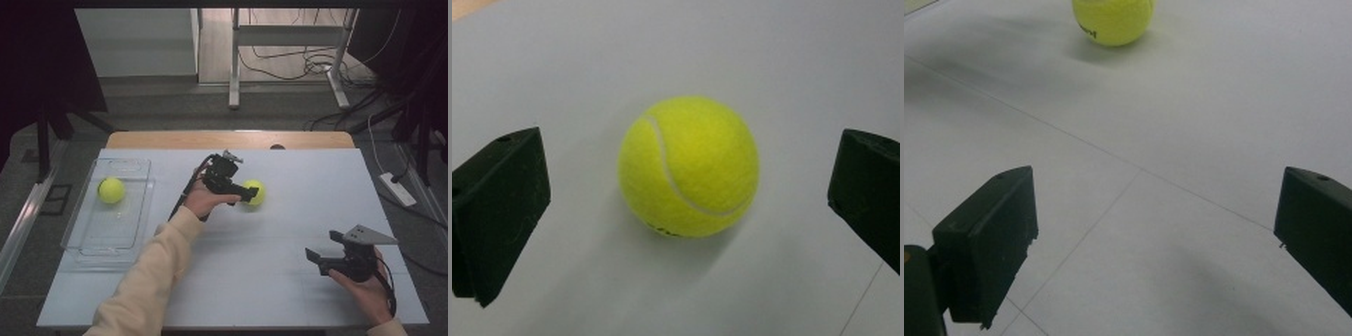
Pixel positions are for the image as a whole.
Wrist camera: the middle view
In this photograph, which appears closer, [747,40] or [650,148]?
[650,148]

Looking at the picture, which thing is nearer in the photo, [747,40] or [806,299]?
[806,299]

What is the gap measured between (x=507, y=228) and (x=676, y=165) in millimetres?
66

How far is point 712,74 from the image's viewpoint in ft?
0.734

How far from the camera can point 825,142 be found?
0.215 meters

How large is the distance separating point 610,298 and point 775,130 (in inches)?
5.66

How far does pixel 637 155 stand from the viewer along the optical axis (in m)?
0.131

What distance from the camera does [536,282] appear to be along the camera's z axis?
0.489 feet

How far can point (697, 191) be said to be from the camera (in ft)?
0.407

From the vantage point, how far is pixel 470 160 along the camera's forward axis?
2.91 inches

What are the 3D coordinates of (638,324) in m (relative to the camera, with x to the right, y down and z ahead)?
(-0.018, 0.074, 0.148)

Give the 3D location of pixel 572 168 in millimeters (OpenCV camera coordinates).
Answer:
(-58, 0, 177)

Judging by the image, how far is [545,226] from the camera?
16.1cm

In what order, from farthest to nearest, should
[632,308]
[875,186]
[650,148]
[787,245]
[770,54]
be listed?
1. [770,54]
2. [787,245]
3. [632,308]
4. [650,148]
5. [875,186]

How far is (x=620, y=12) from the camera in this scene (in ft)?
0.773

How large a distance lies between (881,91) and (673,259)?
206mm

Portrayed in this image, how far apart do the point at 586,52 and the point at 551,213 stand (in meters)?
0.114
